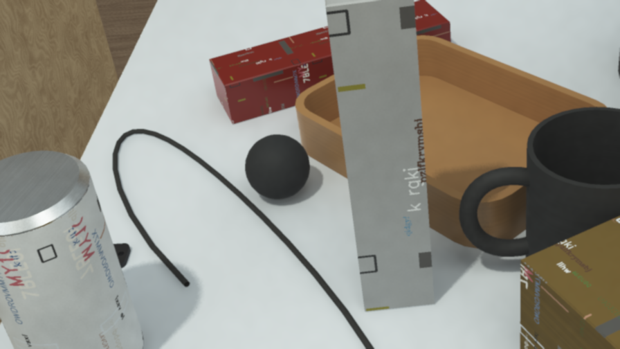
Query: Which is farther out, the ball at pixel 277,166 or the mug at pixel 552,195?
Result: the ball
Query: Which is farther out, the spot at pixel 416,287 or the spot at pixel 277,30?
Result: the spot at pixel 277,30
Query: Which is farther out, the spot at pixel 69,251 or the spot at pixel 255,326?
Result: the spot at pixel 255,326
Query: Which is farther out, the spot at pixel 550,145 or the spot at pixel 445,127?
Result: the spot at pixel 445,127
